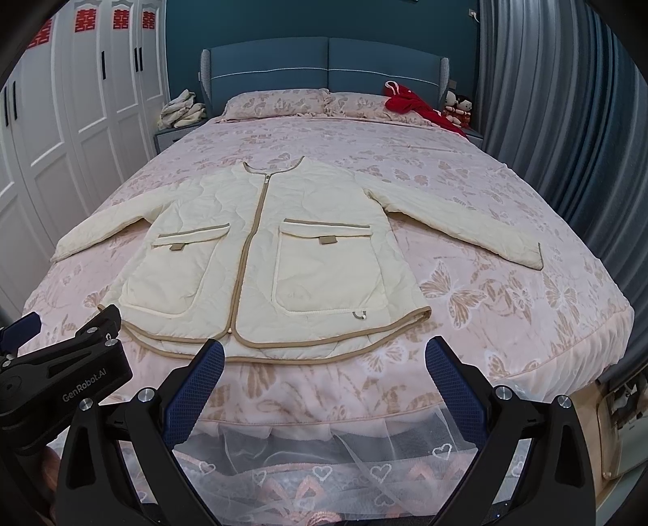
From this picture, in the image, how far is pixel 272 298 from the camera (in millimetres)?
326

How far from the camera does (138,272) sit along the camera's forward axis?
0.345 meters

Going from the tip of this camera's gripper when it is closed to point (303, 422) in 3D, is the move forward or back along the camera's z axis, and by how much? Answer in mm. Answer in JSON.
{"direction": "forward", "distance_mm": 116}

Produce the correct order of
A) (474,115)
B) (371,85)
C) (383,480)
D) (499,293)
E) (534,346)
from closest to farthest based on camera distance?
1. (383,480)
2. (534,346)
3. (499,293)
4. (371,85)
5. (474,115)

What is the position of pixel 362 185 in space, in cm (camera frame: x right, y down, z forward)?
(8.4, -19.8, 55.0)

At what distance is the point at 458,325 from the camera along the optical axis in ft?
1.067

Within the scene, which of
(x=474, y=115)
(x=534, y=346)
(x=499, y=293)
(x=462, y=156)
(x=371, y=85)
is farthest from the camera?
(x=474, y=115)

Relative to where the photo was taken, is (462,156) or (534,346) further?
(462,156)

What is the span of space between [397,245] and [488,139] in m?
1.983

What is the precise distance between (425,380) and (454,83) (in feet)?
8.232

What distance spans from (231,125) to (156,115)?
1004mm

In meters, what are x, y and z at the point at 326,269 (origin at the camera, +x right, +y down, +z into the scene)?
(0.001, -0.004, 0.364)

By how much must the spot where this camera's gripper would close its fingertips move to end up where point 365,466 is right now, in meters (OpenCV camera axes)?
(0.041, 0.167, 0.074)

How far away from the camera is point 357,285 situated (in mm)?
347

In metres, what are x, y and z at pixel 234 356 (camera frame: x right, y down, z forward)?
(-0.111, 0.103, 0.280)

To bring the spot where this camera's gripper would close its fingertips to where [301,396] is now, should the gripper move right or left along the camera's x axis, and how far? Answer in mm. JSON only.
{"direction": "left", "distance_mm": 29}

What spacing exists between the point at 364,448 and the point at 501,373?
0.217 meters

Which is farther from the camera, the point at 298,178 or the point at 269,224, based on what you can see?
the point at 298,178

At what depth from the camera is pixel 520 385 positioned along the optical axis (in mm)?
256

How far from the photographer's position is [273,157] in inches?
30.83

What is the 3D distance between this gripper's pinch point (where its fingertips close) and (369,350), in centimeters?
18.8

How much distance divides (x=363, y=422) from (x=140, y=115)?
7.294 ft

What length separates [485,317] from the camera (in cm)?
33.3

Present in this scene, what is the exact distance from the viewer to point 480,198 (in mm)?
653

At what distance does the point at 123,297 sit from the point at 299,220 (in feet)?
1.131

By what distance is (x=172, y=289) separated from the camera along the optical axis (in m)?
0.327

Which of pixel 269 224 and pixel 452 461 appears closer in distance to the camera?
pixel 452 461
